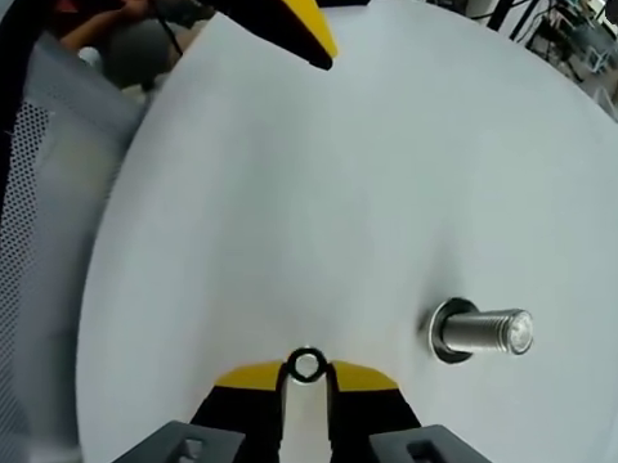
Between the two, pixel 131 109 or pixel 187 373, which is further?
pixel 131 109

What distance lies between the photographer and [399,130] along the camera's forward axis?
174 millimetres

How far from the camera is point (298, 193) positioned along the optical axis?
0.513 feet

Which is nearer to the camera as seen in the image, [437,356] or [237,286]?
[437,356]

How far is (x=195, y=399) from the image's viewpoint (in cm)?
11.9

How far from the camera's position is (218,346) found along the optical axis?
0.13m

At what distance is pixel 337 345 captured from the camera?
132mm

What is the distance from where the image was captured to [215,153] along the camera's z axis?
163mm

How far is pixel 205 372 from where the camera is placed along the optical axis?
0.409 feet

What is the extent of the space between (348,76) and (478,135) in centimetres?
11.3

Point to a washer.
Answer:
(309, 363)

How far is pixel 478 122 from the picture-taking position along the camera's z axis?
18.3cm

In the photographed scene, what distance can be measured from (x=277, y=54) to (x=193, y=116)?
0.09 m

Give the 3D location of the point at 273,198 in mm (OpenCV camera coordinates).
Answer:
(-20, -19, 155)

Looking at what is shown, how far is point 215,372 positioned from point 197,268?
58 mm

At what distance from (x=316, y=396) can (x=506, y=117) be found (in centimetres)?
27.3

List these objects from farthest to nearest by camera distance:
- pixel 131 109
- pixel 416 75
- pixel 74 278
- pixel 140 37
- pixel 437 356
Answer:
1. pixel 140 37
2. pixel 416 75
3. pixel 131 109
4. pixel 74 278
5. pixel 437 356

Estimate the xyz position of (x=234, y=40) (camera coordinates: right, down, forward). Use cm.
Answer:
(-6.6, -18.0, 20.3)
